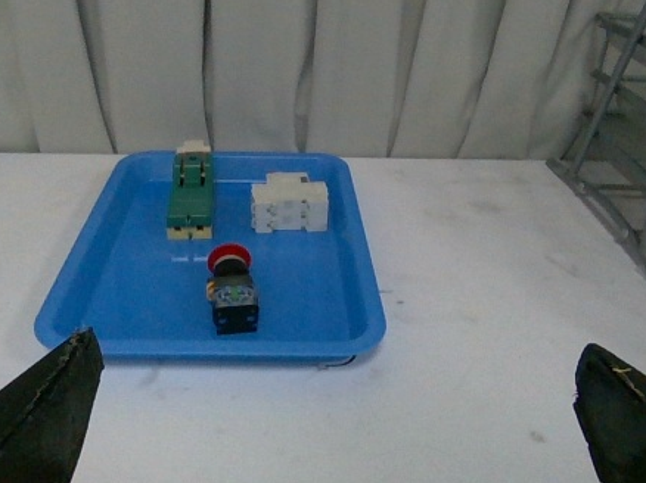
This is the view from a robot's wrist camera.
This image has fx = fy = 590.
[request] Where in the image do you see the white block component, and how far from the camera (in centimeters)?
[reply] (291,205), 59.7 cm
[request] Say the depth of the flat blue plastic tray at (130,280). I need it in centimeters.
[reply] 52.3 cm
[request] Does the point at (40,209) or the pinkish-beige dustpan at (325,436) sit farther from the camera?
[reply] Not in frame
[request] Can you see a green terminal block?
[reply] Yes
